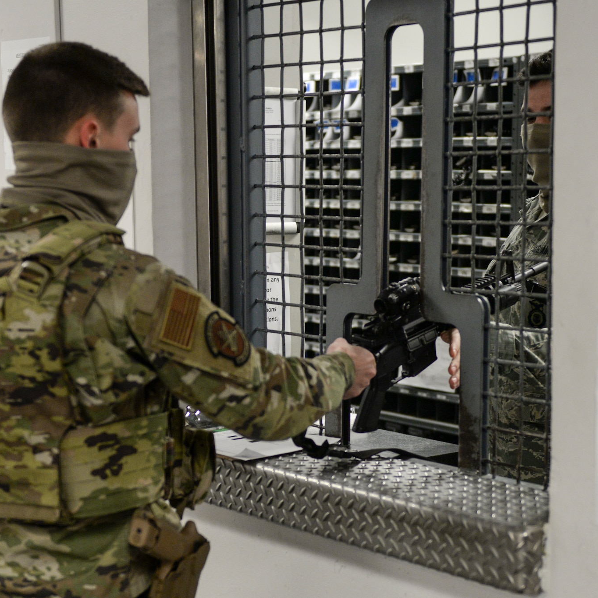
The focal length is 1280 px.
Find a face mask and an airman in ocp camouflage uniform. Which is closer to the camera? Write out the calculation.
Face mask: at (77, 177), depth ≈ 206.6 cm
Airman in ocp camouflage uniform: at (525, 313), depth ≈ 295.6 cm
Compare the depths: 206.6 < 295.6
Answer: face mask
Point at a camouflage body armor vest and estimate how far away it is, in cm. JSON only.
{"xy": [34, 393], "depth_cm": 199.3}
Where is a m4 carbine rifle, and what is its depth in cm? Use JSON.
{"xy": [408, 341], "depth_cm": 232.9}
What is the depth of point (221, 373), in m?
1.991
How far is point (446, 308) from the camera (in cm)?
231.0
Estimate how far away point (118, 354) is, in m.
1.981
